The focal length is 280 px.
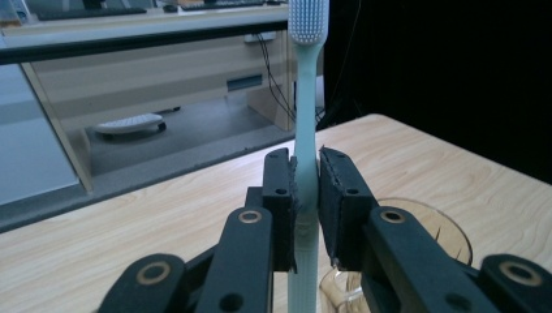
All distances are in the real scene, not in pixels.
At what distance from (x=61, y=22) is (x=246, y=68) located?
819mm

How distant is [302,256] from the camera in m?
0.096

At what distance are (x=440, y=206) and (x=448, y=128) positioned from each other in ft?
3.447

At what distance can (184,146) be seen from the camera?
1.736 meters

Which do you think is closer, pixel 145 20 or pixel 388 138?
pixel 388 138

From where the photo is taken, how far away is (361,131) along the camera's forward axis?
558 millimetres

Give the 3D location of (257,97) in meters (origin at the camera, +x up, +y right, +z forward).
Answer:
(0.439, -0.132, 2.111)

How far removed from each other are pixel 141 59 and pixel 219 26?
1.416ft

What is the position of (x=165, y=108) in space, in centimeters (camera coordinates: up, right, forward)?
(23.8, -55.0, 142.2)

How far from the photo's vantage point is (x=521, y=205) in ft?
1.178

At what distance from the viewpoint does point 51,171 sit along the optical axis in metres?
1.274

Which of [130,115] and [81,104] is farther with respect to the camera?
[130,115]

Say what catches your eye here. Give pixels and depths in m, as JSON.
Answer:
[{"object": "pale toothbrush", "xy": [306, 131], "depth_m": 0.094}]

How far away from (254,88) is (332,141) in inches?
46.30

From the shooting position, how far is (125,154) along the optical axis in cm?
167.3

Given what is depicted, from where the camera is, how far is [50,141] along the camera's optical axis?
47.98 inches

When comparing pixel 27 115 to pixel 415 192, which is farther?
pixel 27 115

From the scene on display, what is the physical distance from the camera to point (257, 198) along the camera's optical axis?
84 millimetres
